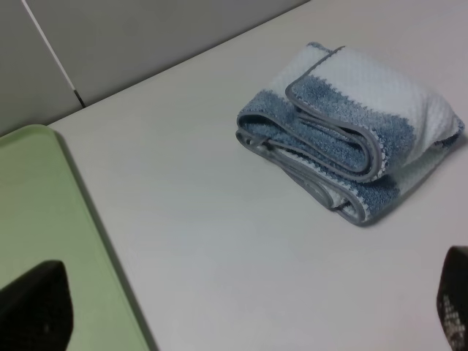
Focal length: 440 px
Query: can u tell if the towel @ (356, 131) is left or right of gripper
Result: right
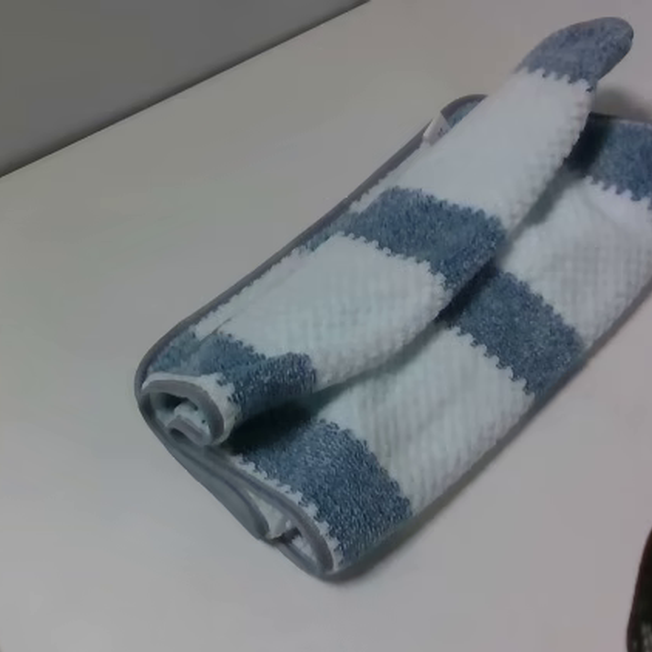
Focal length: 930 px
Query: can u tell if the towel @ (334, 393) is left or right of gripper
Result: right
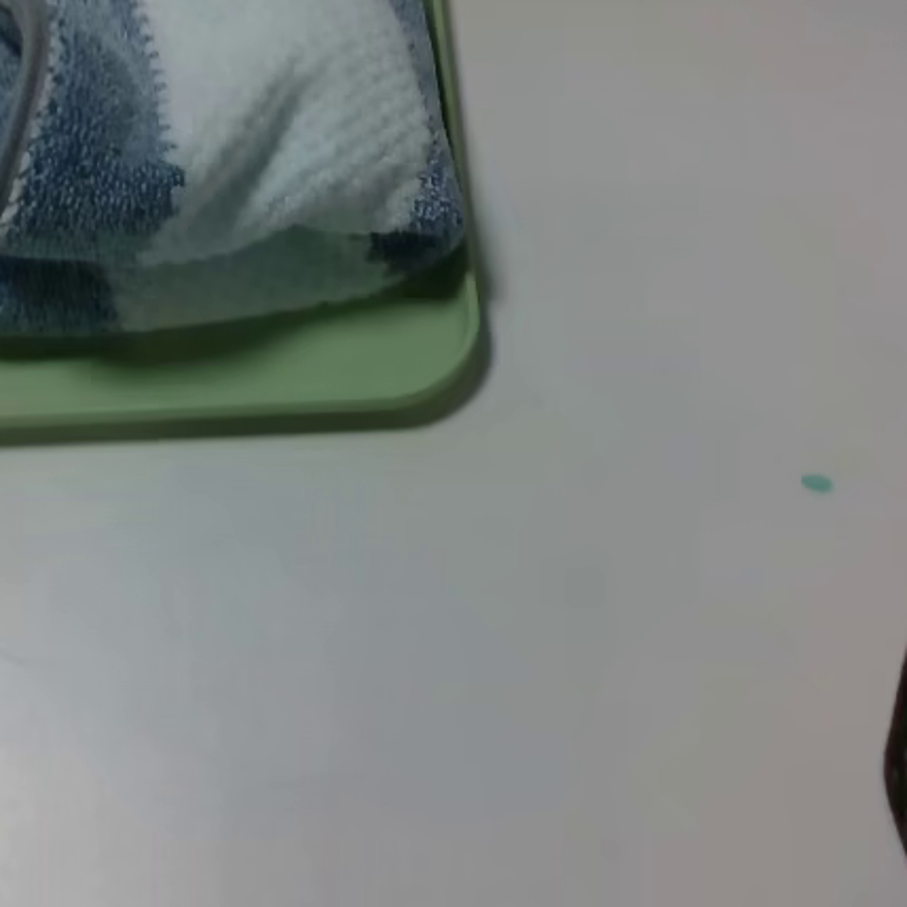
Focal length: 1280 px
Query: can u tell if the towel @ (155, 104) is left or right of gripper
Result: left
